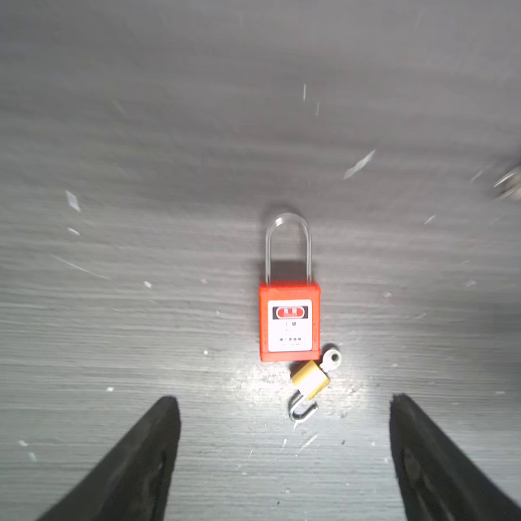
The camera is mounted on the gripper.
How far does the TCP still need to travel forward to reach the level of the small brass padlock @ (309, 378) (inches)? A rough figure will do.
3 inches.

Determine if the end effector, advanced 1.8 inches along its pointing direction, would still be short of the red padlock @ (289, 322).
Yes.

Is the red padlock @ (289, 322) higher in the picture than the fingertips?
Yes.

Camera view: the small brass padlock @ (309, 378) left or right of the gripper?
Right.

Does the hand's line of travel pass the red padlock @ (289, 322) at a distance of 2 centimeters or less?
No.

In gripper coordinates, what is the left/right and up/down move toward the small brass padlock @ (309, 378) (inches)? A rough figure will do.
Right: 1 inch, down: 3 inches.

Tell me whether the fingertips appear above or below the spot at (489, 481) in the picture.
In the picture, the fingertips are above the spot at (489, 481).

